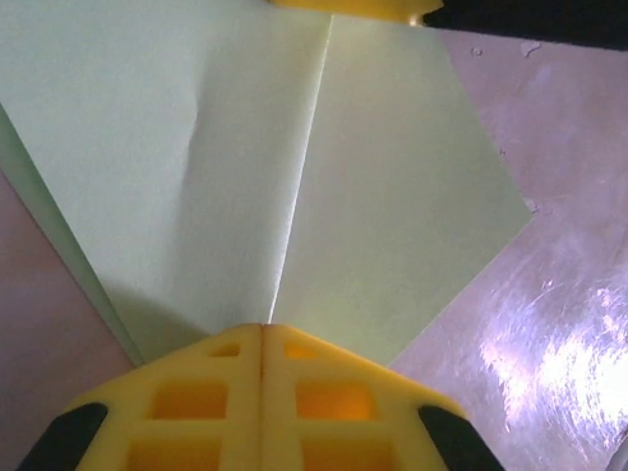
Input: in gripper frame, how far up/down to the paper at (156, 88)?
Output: 4.6 cm up
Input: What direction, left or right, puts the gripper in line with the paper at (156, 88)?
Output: Left
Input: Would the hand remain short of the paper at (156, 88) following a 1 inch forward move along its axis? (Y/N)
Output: N
